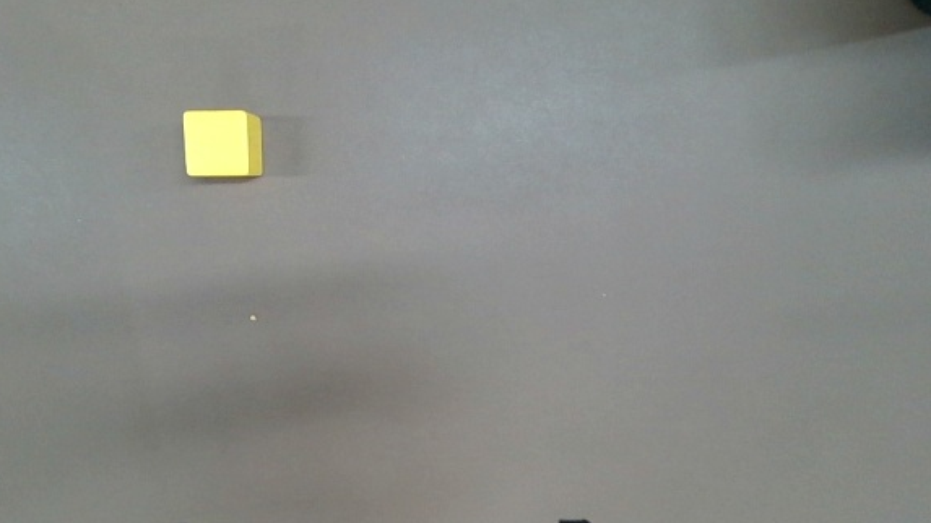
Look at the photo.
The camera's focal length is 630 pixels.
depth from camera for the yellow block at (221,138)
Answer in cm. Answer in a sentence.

The yellow block at (221,138) appears at a camera distance of 48.4 centimeters.

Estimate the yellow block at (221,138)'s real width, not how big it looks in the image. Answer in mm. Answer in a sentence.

For the yellow block at (221,138), the width is 57 millimeters.

